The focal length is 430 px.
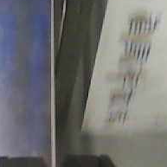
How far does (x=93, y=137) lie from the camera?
1.290 m

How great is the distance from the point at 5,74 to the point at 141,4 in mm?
590

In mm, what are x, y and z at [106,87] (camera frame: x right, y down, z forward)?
(57, 11, 1099)

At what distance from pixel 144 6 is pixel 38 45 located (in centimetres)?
56.4

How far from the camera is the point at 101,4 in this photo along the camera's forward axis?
2.904 feet

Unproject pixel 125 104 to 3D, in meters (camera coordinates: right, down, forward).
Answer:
(0.114, 0.056, 1.176)

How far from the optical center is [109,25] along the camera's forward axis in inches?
35.80

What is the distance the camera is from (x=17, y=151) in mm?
296

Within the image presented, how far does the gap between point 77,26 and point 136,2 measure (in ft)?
0.432

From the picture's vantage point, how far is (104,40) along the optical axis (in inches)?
37.20

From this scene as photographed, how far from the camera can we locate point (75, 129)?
4.258 feet

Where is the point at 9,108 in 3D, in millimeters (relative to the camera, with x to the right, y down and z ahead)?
(-54, 19, 315)

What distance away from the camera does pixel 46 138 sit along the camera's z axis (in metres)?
0.304

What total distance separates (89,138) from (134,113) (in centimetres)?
16.0

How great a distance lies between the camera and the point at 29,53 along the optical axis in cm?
34.9

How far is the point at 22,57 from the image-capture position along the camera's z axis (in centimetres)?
34.6

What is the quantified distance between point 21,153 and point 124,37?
68.2cm
